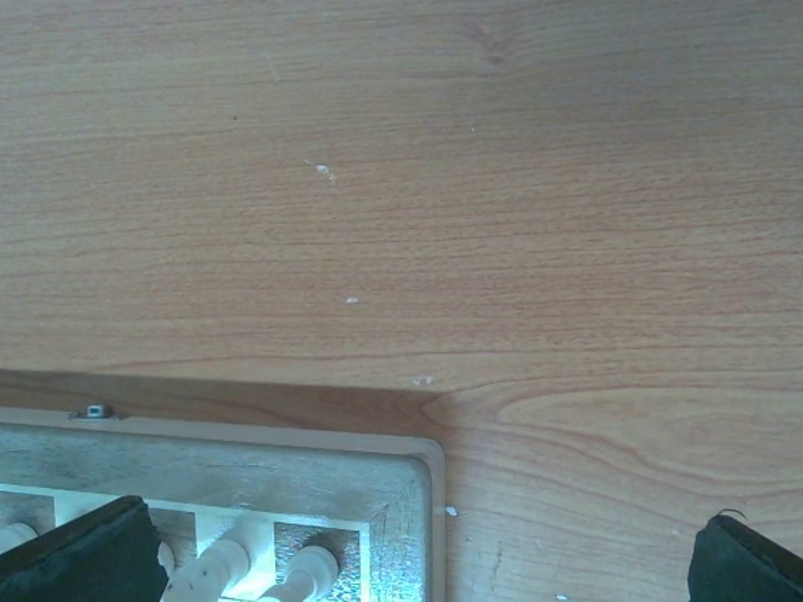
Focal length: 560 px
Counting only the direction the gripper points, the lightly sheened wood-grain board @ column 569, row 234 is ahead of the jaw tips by 10.7 centimeters.
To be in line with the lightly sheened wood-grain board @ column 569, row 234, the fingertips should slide 4.4 centimeters to the right.
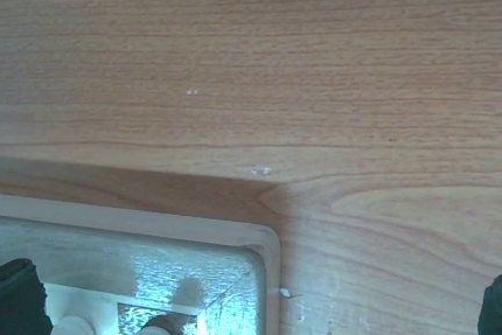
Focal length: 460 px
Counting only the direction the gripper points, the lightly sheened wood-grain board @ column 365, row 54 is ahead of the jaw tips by 7.7 centimeters.
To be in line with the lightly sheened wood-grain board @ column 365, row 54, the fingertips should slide 3.2 centimeters to the right.
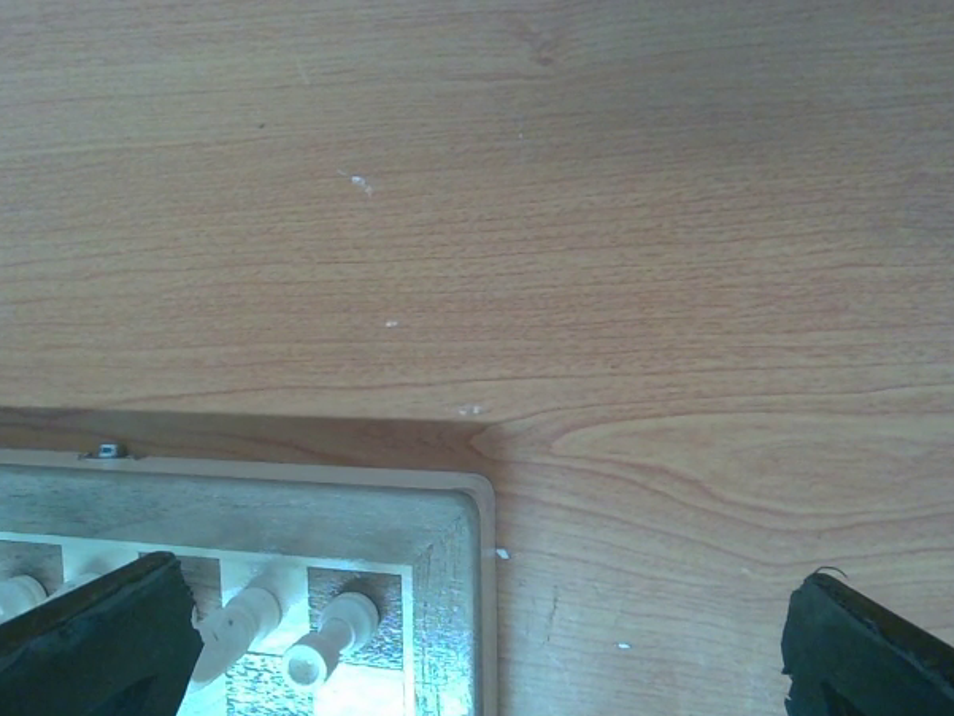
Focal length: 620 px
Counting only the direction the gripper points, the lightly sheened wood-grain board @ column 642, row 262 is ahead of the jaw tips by 11.1 centimeters.
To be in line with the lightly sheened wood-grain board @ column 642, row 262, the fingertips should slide 4.3 centimeters to the right.
